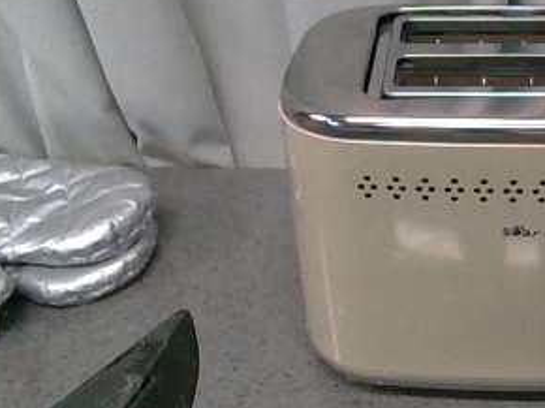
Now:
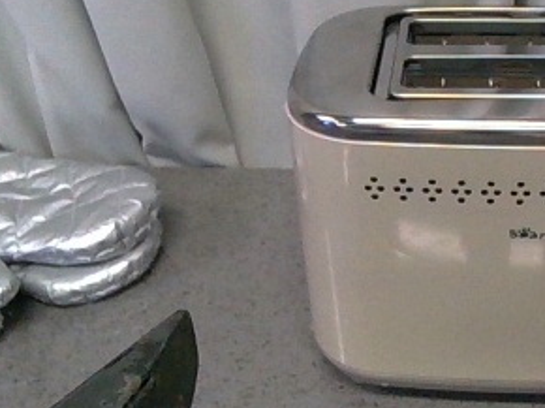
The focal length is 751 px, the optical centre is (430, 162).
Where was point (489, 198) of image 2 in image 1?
[482, 196]
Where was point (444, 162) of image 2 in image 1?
[437, 161]
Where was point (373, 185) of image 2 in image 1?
[366, 183]
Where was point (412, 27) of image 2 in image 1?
[405, 26]
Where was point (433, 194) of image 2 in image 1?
[426, 193]
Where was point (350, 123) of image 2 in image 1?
[343, 122]
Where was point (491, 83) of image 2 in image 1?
[484, 82]
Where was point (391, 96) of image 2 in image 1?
[384, 95]
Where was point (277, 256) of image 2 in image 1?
[272, 256]
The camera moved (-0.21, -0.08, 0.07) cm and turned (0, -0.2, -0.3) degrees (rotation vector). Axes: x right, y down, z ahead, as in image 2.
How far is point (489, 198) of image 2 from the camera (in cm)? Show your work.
In image 1: (482, 196)
Lens distortion: small
Without the rotation = (482, 196) rotated by (0, 0.2, 0.3) degrees = (484, 196)
Shift in x = 484 - 489 = -5 px, too small to triangulate
Estimated depth ~ 34.2 cm
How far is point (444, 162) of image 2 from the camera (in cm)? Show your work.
In image 1: (437, 161)
Lens distortion: small
Without the rotation = (437, 161) rotated by (0, 0.2, 0.3) degrees = (440, 161)
Shift in x = 440 - 444 = -4 px, too small to triangulate
Estimated depth ~ 33.3 cm
